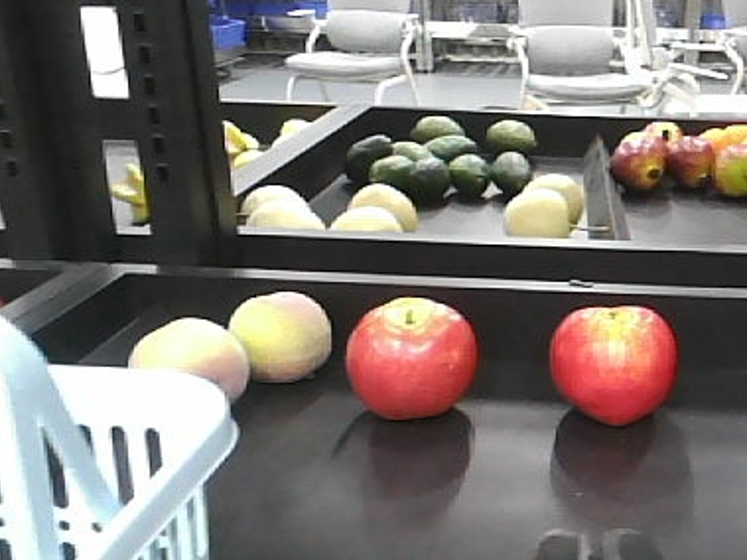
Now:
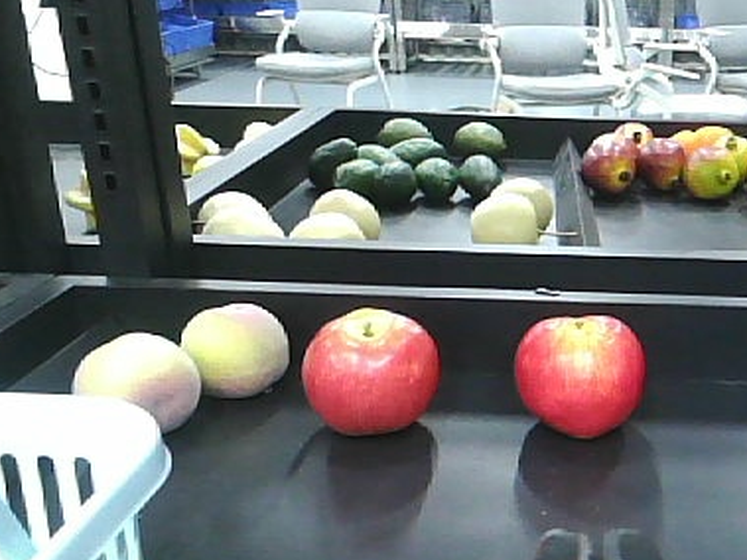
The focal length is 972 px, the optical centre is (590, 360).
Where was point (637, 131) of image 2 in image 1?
[666, 129]
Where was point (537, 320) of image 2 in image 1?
[571, 310]
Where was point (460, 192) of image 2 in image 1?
[492, 188]
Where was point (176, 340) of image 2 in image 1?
[225, 325]
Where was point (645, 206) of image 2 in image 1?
[673, 202]
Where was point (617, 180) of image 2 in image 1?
[647, 177]
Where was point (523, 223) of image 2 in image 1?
[555, 218]
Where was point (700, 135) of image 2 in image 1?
[729, 133]
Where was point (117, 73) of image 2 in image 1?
[170, 69]
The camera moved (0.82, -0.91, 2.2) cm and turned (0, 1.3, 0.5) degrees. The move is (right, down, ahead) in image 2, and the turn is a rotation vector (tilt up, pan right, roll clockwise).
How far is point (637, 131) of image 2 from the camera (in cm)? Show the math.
Match in image 1: (666, 129)
Lens distortion: small
With the camera's turn undone = (666, 129) rotated by (0, -1.3, -0.5) degrees = (642, 129)
Parallax in x = 642 − 637 = 5 px, too small to triangulate
Depth by eye ≈ 149.9 cm
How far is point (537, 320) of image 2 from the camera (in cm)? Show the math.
Match in image 1: (571, 310)
Lens distortion: small
With the camera's turn undone = (571, 310) rotated by (0, -1.3, -0.5) degrees = (548, 310)
Parallax in x = 548 − 537 = 11 px
Pixels from centre = 548 − 590 = -42 px
Depth = (focal length × move right − pixels from centre × move ahead) ÷ parallax = (972 × 0.82 − (-42) × 2.2) ÷ 11 = (797.04 − (-92.4)) ÷ 11 = 889.44 ÷ 11 = 80.9 cm
